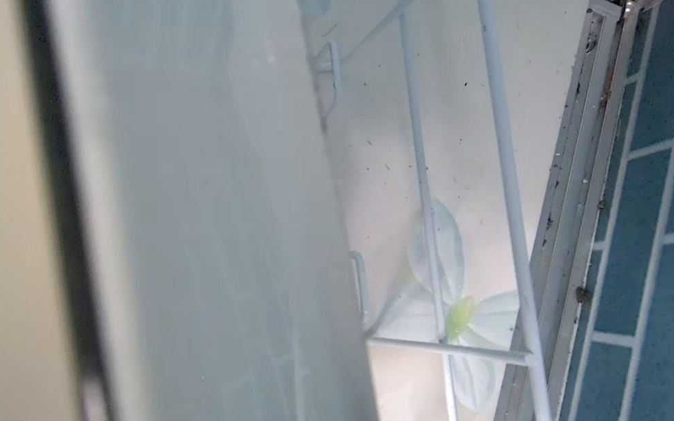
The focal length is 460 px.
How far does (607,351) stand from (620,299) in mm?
34

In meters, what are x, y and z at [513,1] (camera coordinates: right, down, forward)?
(0.110, -0.124, 0.323)

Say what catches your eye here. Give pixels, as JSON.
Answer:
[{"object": "rearmost white plate", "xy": [214, 233]}]

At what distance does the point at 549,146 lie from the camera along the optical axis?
31.8 cm

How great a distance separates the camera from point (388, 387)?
0.885 feet

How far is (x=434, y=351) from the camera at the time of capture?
10.90 inches

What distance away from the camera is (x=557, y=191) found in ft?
1.096

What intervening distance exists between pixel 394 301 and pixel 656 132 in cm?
22.7

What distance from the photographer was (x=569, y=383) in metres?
0.352

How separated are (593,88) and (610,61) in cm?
3.0

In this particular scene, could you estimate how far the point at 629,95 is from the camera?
0.396 m

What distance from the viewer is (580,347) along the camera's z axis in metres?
0.353

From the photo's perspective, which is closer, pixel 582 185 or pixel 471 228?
pixel 471 228

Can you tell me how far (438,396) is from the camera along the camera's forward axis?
278mm

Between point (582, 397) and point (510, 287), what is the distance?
10.4 cm

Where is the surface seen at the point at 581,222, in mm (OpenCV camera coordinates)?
(170, 9, 357)
